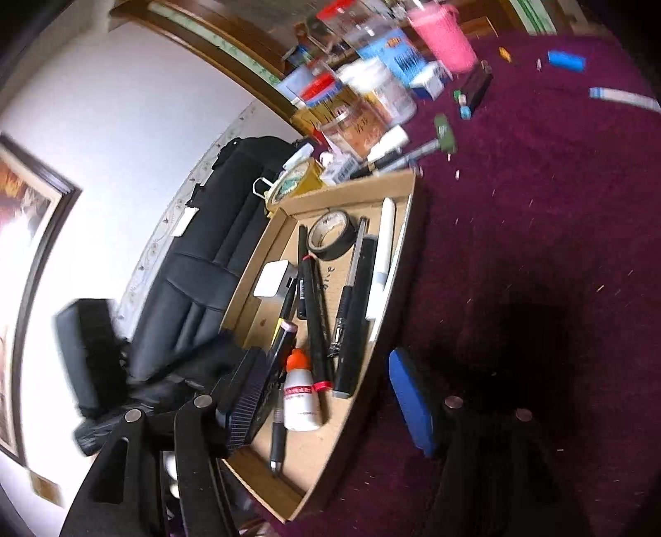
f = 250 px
Seen from the camera, of the white adapter at (271, 279) and the black chair at (193, 264) the further one is the black chair.
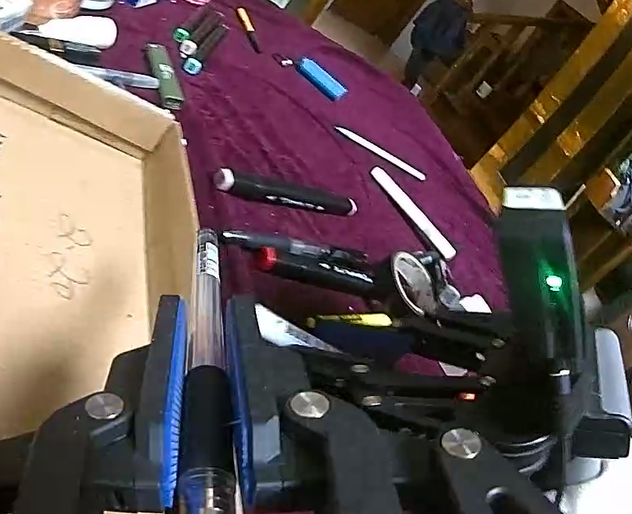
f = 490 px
Seen from the camera, of pixel (107, 420) and pixel (619, 89) the further one is pixel (619, 89).
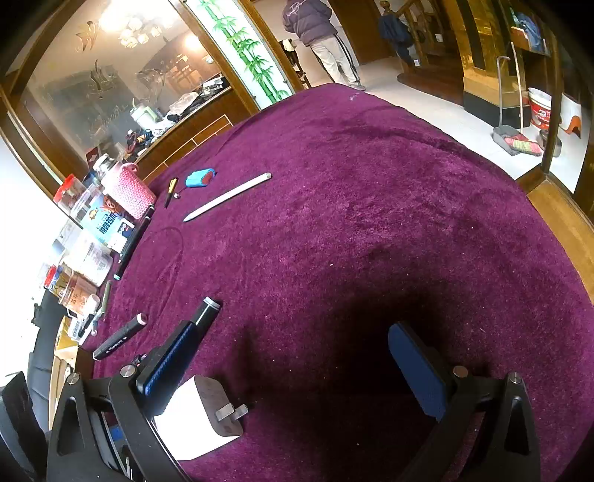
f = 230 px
Seen from the camera, of the white charger at (202, 422) and pixel (358, 194) the further one is pixel (358, 194).
